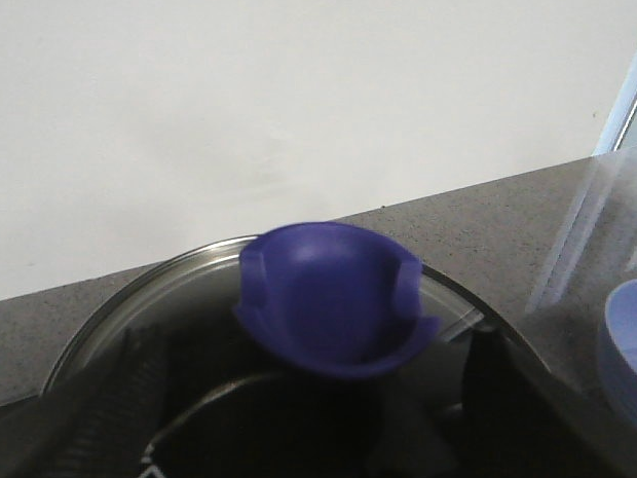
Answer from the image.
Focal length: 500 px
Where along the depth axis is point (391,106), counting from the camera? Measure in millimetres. 468
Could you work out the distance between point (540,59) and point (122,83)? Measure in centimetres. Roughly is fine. 43
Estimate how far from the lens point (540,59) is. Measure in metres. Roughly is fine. 0.54
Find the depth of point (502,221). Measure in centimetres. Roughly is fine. 54
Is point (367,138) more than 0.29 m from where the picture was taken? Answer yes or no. yes
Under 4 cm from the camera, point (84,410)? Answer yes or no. no
